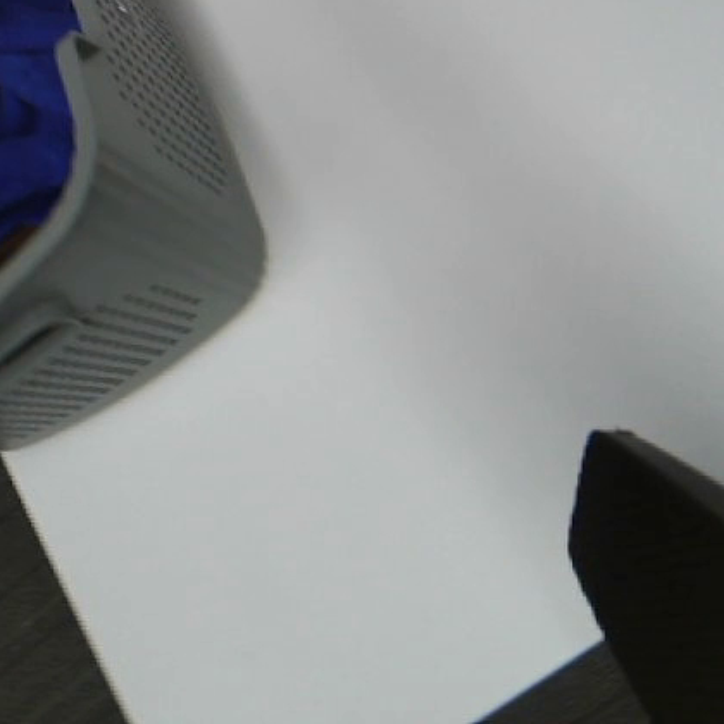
From the wrist camera view, how far is the grey basket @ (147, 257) from the fingertips? Use mm. Reply in plain English. -> The grey basket is 261 millimetres away.
